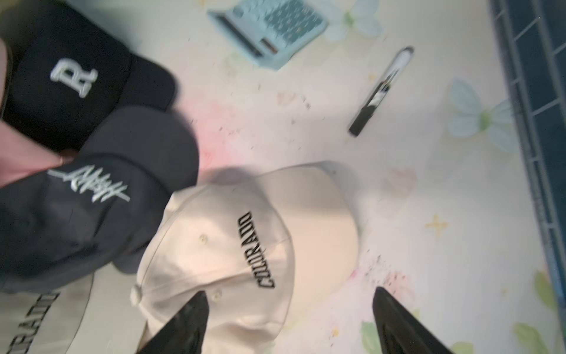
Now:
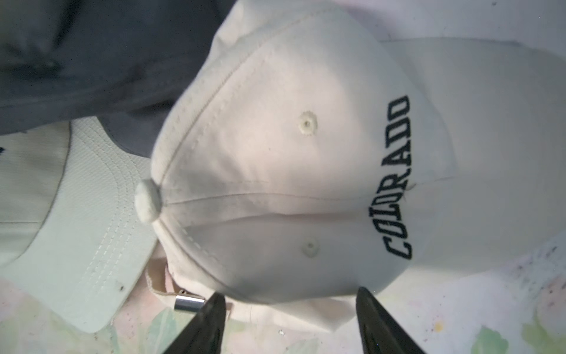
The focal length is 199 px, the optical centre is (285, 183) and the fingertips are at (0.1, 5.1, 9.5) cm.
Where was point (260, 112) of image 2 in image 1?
[183, 240]
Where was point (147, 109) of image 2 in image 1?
[136, 250]
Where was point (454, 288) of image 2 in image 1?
[335, 300]
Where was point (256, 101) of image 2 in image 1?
[179, 236]
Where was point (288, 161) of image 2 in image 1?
[199, 257]
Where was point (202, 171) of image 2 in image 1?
[160, 274]
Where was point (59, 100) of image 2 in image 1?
[96, 261]
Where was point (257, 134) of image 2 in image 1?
[183, 249]
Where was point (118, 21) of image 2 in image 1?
[121, 217]
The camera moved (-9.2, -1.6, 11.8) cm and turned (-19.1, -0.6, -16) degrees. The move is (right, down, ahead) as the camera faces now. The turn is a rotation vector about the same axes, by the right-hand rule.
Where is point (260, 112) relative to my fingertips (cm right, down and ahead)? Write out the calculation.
Same point in image 1: (183, 240)
Lens distortion: small
With the camera's turn undone = (183, 240) rotated by (19.1, 0.6, 16) degrees = (185, 144)
Shift in x = 185 - 260 = -75 px
Pixels from centre = 185 - 285 = -100 px
Depth = (focal length · move right - pixels from centre · move ahead) / shift = (199 · (-9.2) - (-100) · 11.8) / (-75) = (-1830.8 - (-1180)) / (-75) = -650.8 / (-75) = 8.7 cm
Right of the camera ≈ -1.1 cm
Down from the camera ≈ -2.9 cm
Offset = (right, down, depth) - fingertips = (-1.1, -2.9, 8.7) - (0.1, 5.1, 9.5) = (-1.2, -8.0, -0.8) cm
Is that point where the fingertips would close? no
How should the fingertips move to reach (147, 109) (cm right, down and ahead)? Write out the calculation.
Same point in image 1: (136, 250)
Lens distortion: small, but non-square pixels can throw off triangulation
Depth by eye ≈ 11.6 cm
Right of the camera ≈ -8.1 cm
Down from the camera ≈ -4.0 cm
Offset = (right, down, depth) - fingertips = (-8.1, -4.0, 11.6) - (0.1, 5.1, 9.5) = (-8.2, -9.1, 2.1) cm
Is that point where the fingertips would close? no
